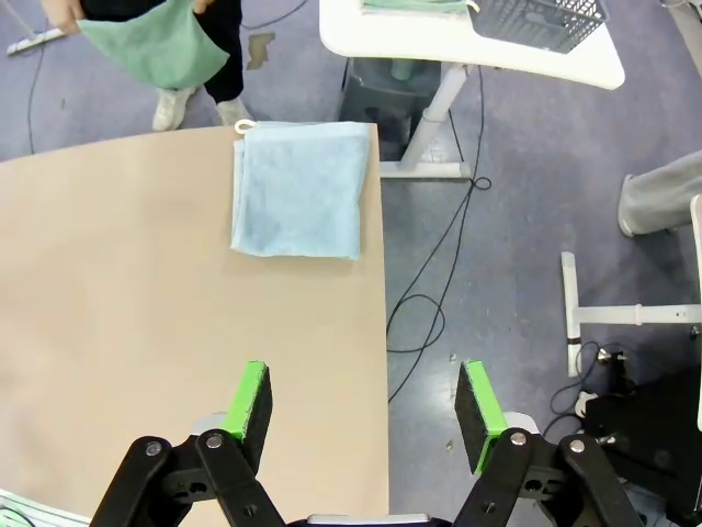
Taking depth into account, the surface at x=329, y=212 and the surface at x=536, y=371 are 1.27 meters apart.
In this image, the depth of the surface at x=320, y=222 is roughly 0.49 meters.
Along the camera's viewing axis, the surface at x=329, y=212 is 0.49 meters out.
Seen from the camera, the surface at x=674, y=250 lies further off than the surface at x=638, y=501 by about 0.23 meters.
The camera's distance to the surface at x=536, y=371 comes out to 1.41 meters.
